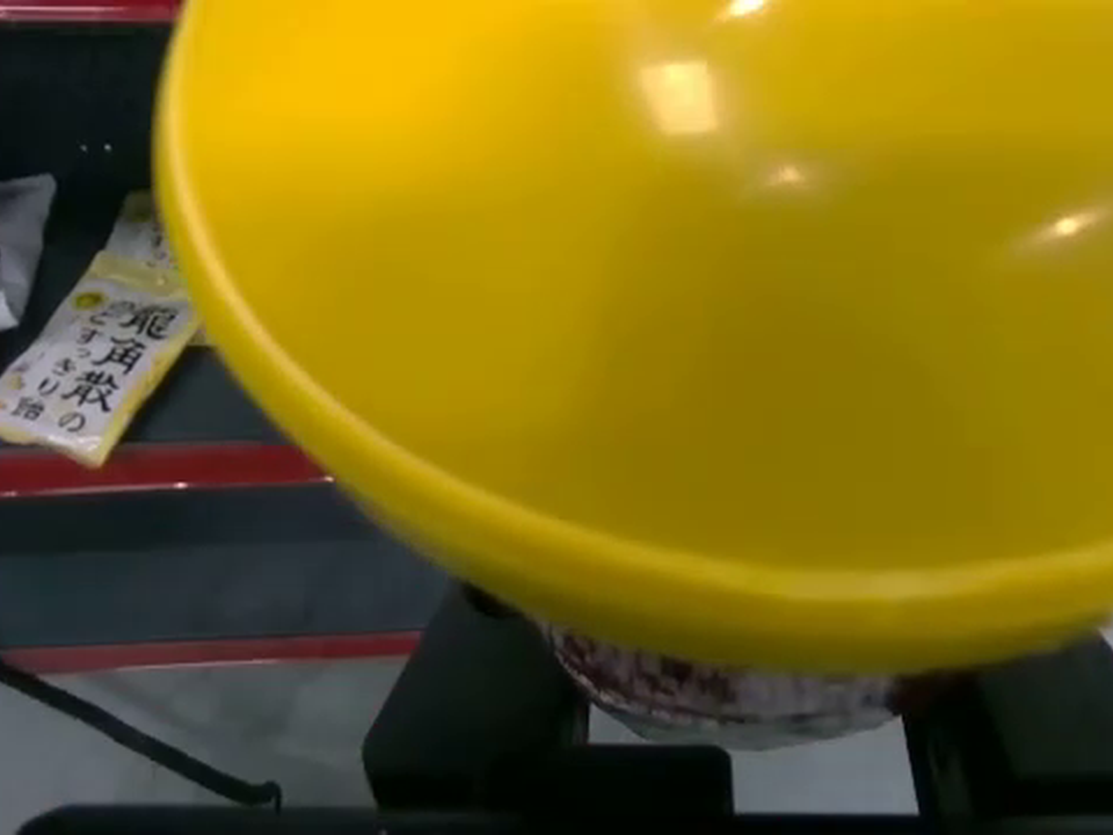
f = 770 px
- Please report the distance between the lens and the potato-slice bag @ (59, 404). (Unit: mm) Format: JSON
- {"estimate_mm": 618}
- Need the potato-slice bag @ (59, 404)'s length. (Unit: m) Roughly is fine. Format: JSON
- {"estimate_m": 0.18}
